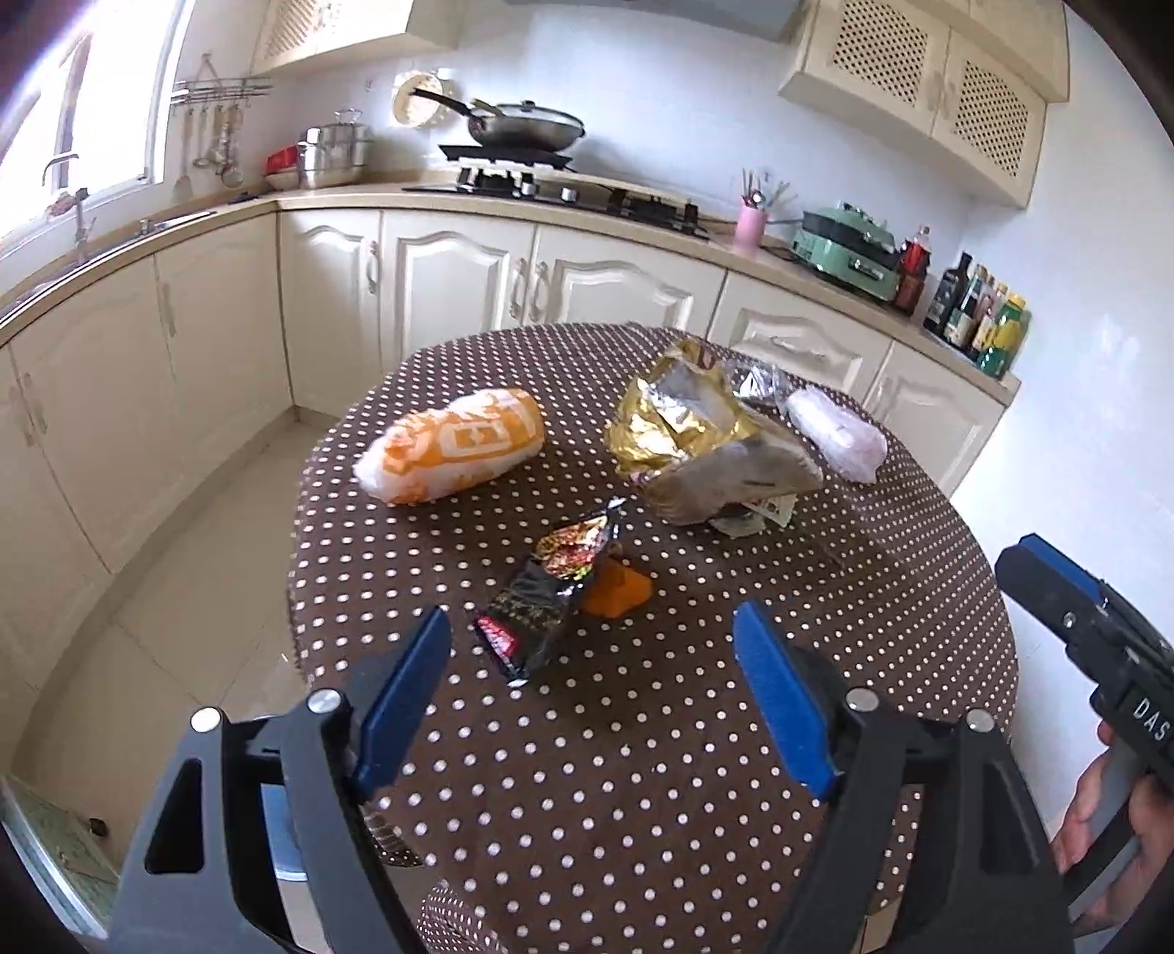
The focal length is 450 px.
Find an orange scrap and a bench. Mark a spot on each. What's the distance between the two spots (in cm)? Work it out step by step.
Orange scrap: pixel (621, 586), depth ≈ 21.4 cm
Bench: pixel (660, 771), depth ≈ 15.4 cm
Gap across the image ≈ 6.7 cm
Depth gap = 21.4 - 15.4 = 6.0 cm
Straight-line distance = √(gap across the image² + depth gap²) = √(6.7² + 6.0²) = 9.0 cm
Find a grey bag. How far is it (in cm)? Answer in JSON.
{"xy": [734, 480], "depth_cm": 23.1}
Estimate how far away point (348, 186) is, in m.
1.02
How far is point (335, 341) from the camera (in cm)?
111.8
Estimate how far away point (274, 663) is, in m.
0.75
